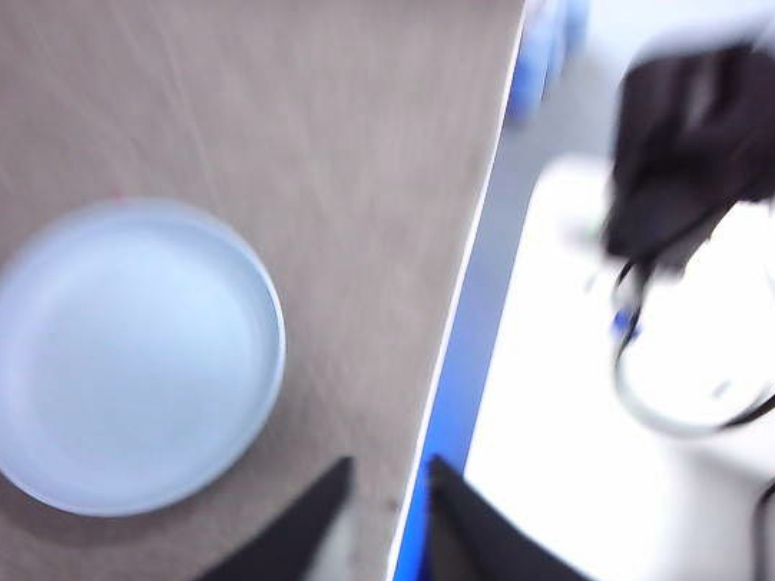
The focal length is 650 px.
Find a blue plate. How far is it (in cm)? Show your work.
Position in the image: (123, 376)
Edge pixels: (6, 478), (243, 241)
Size in the image = sqrt((243 - 6)^2 + (478 - 241)^2) = 335 px
Real size: about 20.2 cm
Distance from the camera = focal length * real size / size in the image = 650 * 20.2 / 335 = 39.2 cm
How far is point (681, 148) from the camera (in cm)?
35.3
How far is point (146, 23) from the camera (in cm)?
52.1
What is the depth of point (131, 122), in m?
0.495
